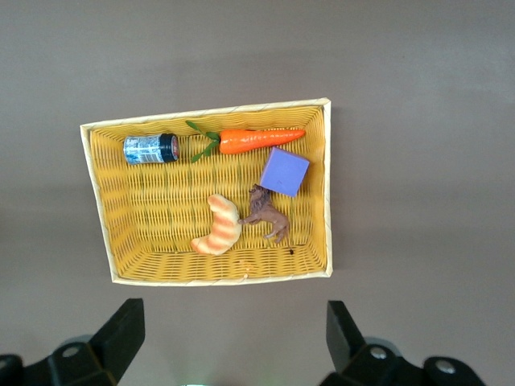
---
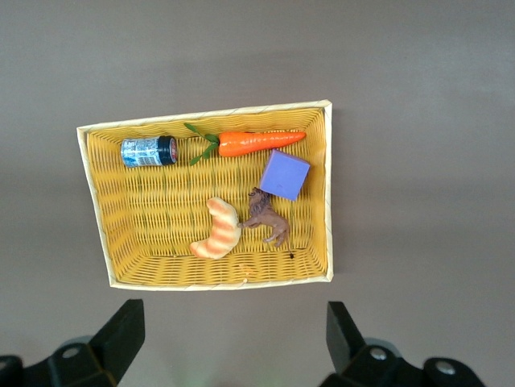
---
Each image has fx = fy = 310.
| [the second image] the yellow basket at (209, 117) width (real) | 38.1 cm |
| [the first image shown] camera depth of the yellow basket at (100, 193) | 51.4 cm |
